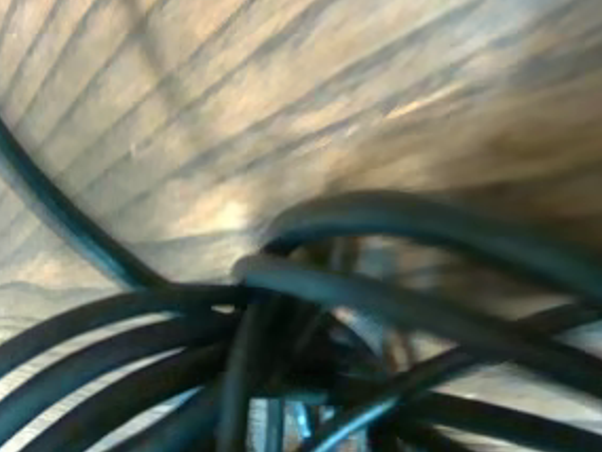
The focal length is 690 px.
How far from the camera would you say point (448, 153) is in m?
0.087

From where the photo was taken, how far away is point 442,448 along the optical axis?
120 millimetres

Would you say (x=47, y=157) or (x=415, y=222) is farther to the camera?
(x=47, y=157)

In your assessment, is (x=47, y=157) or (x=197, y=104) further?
(x=47, y=157)

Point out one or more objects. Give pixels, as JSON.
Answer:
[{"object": "cables", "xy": [484, 339]}]

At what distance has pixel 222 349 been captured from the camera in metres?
0.114

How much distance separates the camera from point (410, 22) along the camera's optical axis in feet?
0.262

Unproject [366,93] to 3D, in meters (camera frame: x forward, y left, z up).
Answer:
(0.090, -0.009, 0.017)

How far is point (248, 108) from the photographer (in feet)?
0.349

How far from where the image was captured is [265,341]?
0.109m

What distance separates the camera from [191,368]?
0.364 ft

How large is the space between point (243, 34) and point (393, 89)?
0.082 feet

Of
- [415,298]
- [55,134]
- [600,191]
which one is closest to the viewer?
[600,191]

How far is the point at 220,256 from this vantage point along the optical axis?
0.447 ft

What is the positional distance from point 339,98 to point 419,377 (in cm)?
4.4

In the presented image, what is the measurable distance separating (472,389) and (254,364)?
35mm

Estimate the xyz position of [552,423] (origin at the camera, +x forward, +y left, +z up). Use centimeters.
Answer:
(9.8, -3.6, -2.8)

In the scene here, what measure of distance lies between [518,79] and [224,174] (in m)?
0.059
